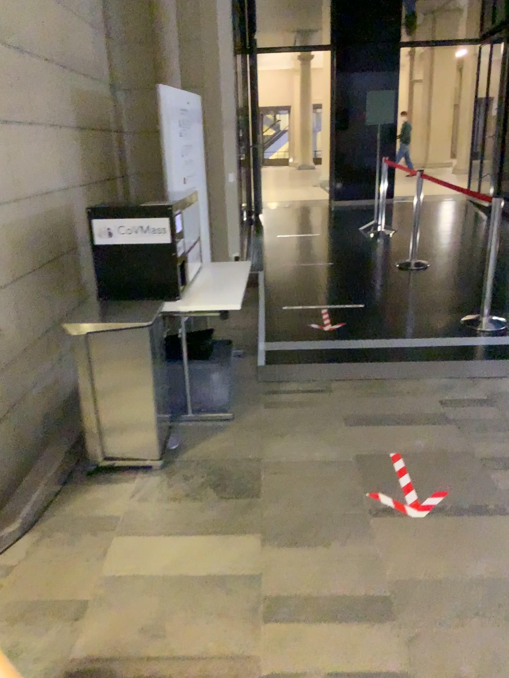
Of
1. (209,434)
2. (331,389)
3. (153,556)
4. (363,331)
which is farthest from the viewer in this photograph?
(363,331)

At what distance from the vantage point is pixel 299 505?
2.45 metres

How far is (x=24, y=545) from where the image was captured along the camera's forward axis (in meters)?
2.25

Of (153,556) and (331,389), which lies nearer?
(153,556)

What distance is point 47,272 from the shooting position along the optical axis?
336cm

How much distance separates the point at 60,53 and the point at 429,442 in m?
3.25

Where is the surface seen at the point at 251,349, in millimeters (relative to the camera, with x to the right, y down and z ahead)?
(-12, 136, 4270)

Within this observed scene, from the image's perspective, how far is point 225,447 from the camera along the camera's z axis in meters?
2.96

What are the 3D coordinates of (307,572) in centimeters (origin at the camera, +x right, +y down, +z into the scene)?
(20, 88, 207)

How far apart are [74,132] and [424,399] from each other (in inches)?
114

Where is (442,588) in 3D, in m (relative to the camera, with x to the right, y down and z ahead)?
(0.66, 0.90, 1.98)

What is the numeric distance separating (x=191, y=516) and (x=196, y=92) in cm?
389

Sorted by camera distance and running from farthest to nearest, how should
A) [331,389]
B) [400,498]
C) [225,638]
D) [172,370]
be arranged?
1. [331,389]
2. [172,370]
3. [400,498]
4. [225,638]

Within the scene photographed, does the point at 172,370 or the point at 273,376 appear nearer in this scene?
the point at 172,370

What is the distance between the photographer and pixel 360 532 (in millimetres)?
2271

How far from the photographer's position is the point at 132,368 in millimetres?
2639

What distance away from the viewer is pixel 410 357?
402 centimetres

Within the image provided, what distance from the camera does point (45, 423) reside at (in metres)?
3.24

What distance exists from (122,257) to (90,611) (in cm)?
177

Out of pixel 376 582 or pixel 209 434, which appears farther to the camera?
pixel 209 434

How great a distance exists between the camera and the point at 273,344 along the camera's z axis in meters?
4.25

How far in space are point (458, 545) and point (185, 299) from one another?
5.81 ft

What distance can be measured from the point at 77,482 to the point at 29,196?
1.55 m
